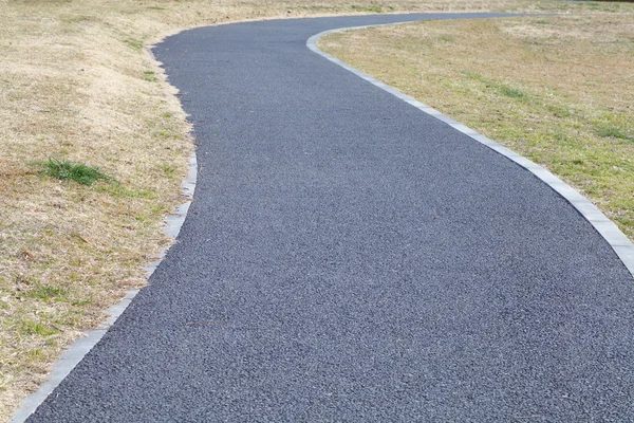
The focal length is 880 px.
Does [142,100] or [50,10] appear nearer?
[142,100]

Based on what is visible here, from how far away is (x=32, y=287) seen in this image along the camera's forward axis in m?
5.10

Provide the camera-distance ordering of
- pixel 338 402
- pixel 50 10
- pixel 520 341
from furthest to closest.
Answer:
pixel 50 10 > pixel 520 341 > pixel 338 402

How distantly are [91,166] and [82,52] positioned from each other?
8993 mm

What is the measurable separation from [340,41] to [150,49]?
5.84 meters

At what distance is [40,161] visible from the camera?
7766 millimetres

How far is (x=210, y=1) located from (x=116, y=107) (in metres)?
25.4

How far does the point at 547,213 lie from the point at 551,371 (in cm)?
304

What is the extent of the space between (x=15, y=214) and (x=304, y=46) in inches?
661

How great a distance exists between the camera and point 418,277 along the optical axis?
5.58m

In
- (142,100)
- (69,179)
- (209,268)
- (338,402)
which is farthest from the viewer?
(142,100)

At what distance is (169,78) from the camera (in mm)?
15328

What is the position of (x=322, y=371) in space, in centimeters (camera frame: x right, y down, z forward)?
(3, 77, 424)

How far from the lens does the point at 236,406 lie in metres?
3.88

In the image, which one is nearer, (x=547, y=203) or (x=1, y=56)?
(x=547, y=203)

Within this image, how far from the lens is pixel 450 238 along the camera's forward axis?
6.40 metres

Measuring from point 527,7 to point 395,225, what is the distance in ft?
141

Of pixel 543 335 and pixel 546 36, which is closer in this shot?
pixel 543 335

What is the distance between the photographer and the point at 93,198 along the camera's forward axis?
6891 millimetres

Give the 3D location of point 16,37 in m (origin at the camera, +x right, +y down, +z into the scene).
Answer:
(-6.30, -3.64, 18.48)

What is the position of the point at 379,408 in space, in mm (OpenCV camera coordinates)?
(277, 868, 3885)

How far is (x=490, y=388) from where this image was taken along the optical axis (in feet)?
13.4

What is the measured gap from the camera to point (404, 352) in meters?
4.47
